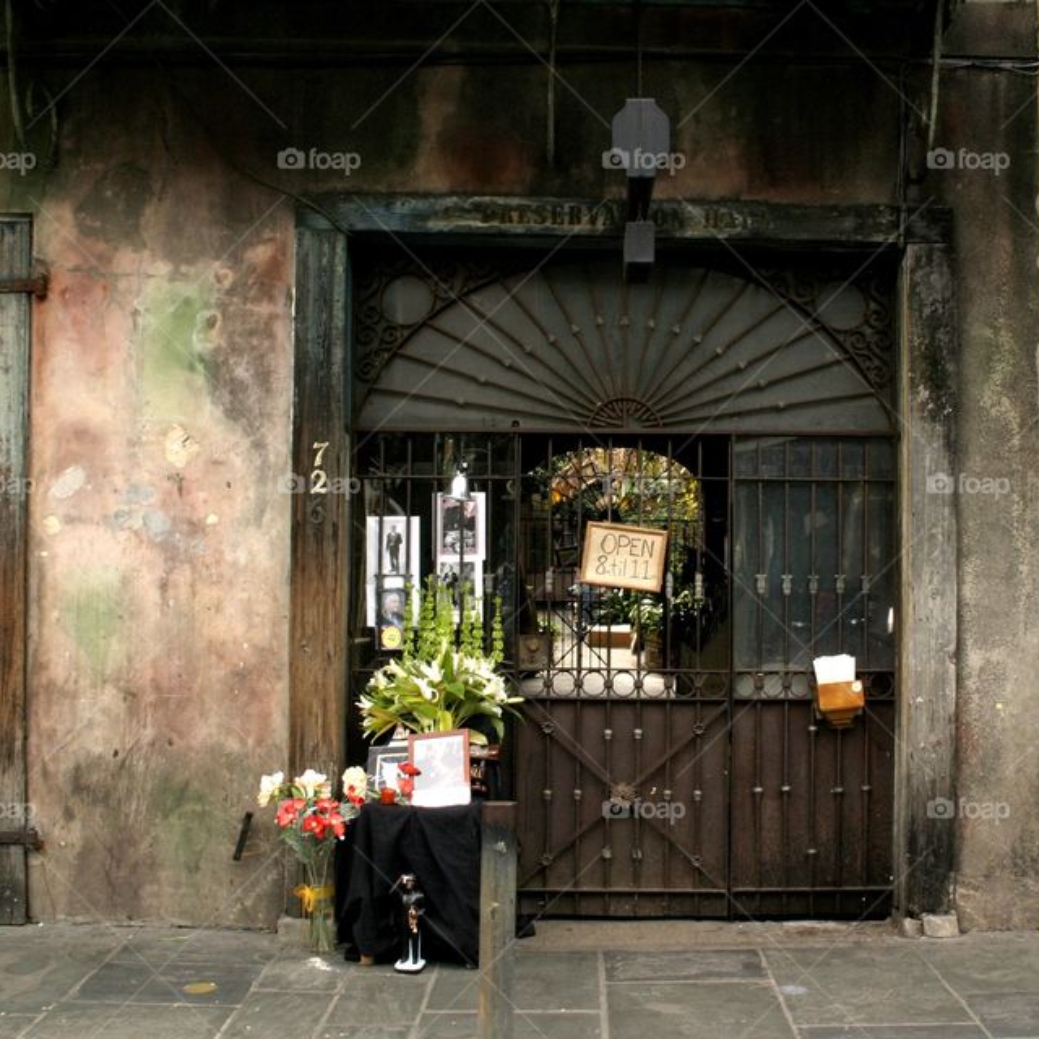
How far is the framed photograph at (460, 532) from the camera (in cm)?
641.8
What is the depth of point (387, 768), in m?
5.848
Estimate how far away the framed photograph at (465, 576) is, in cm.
642.6
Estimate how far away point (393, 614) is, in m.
6.418
